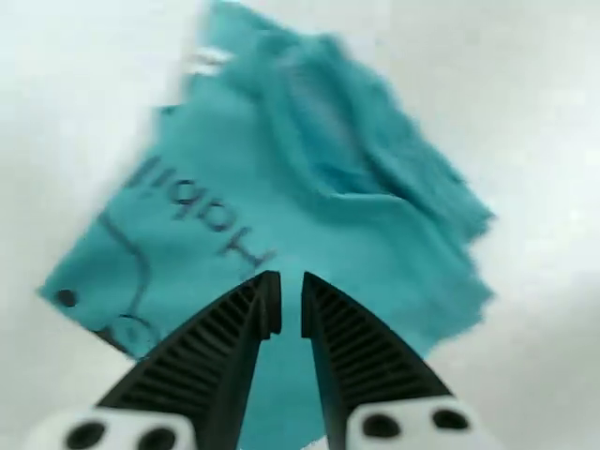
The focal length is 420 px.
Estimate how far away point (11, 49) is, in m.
0.172
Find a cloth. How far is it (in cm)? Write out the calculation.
Position in the image: (291, 168)
Edge pixels: (155, 142), (430, 349)
Size in the image = √((430 - 155)² + (349 - 142)²) = 344 px
True size ≈ 16.4 cm
Distance from the camera = focal length × true size / size in the image = 420 × 16.4 / 344 = 20.0 cm
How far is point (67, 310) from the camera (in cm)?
21.2
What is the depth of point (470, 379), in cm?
22.3
